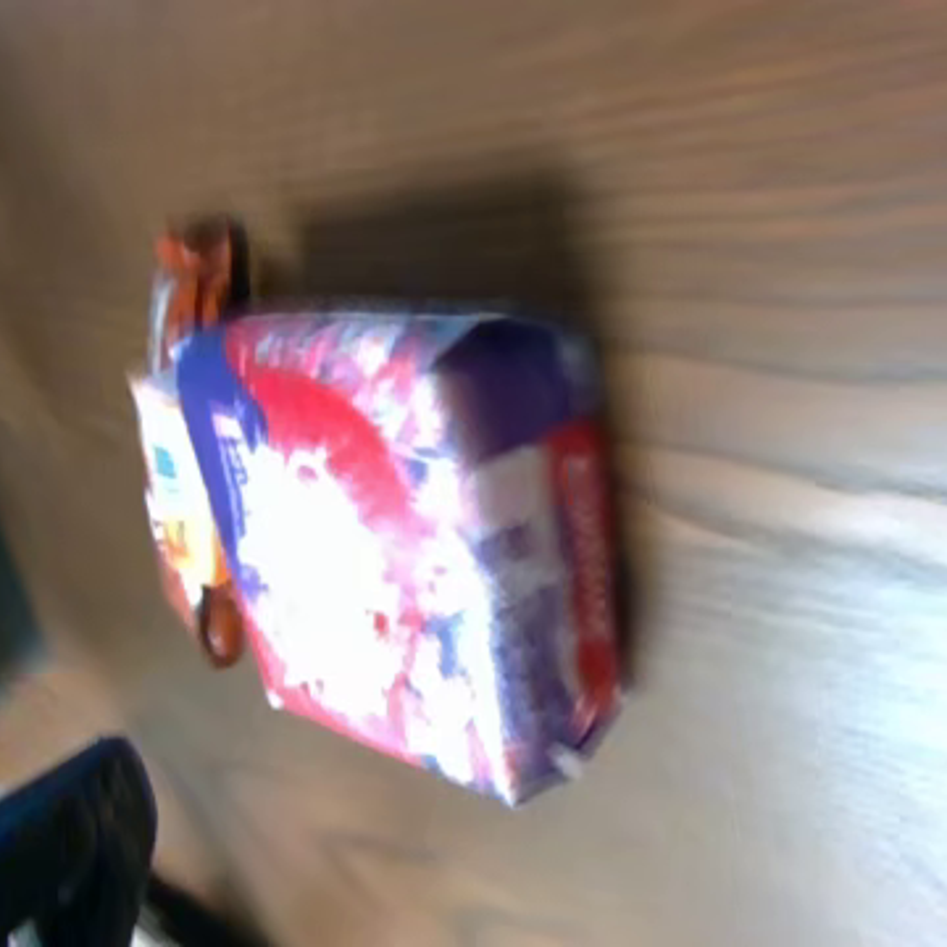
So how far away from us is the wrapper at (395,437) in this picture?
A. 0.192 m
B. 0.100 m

A.

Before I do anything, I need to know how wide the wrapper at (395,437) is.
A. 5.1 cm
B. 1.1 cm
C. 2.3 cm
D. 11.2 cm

D.

